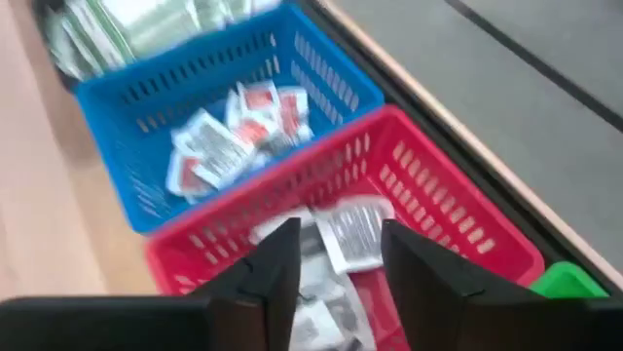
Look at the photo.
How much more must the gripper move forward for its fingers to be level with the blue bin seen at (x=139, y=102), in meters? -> Roughly 0.121 meters
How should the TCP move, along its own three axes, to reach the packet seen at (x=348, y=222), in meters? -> Right 0.012 meters; down 0.039 meters; forward 0.076 meters
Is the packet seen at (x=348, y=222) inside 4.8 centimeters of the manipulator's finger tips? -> No
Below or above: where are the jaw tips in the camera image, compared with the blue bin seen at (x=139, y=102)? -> Below
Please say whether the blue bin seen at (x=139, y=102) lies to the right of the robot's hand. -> No
